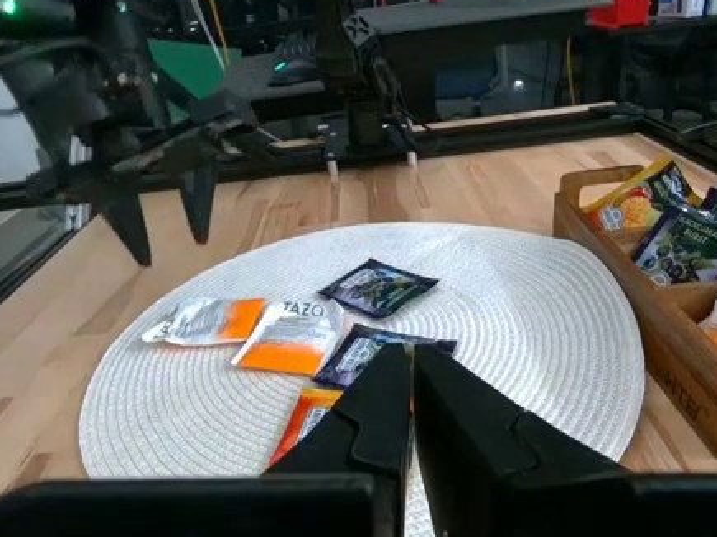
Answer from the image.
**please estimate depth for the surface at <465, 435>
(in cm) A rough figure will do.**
7 centimeters

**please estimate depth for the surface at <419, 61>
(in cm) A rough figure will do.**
103 centimeters

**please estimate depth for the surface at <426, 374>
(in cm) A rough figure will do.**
9 centimeters

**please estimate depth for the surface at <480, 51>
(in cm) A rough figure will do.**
106 centimeters

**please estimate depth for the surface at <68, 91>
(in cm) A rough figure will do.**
36 centimeters

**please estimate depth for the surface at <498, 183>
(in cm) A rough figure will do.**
62 centimeters

